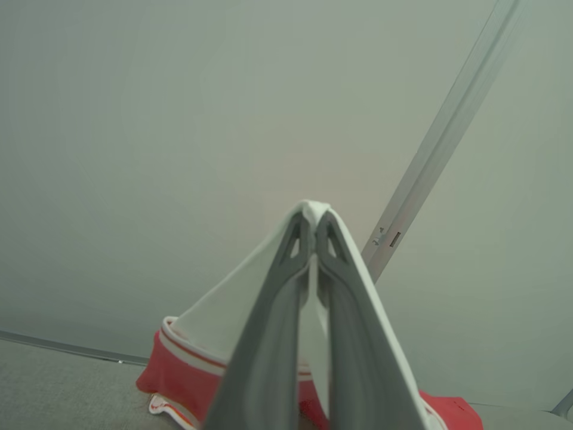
Of pixel (470, 363) and pixel (132, 236), which is a longer way from the camera? Return JSON.
Answer:
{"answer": "pixel (470, 363)"}
Given pixel (19, 133) and pixel (24, 404), return the one farther from the camera. Return JSON.
Answer:
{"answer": "pixel (19, 133)"}
Estimate depth: pixel (480, 398). Give it in mm. Return JSON.
Answer:
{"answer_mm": 806}
Check whether the distance from the camera to pixel (282, 22) exceeds 600 mm. Return JSON.
Answer:
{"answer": false}
What depth does the camera see pixel (290, 127) at, in mm? Return JSON.
Answer:
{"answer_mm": 466}
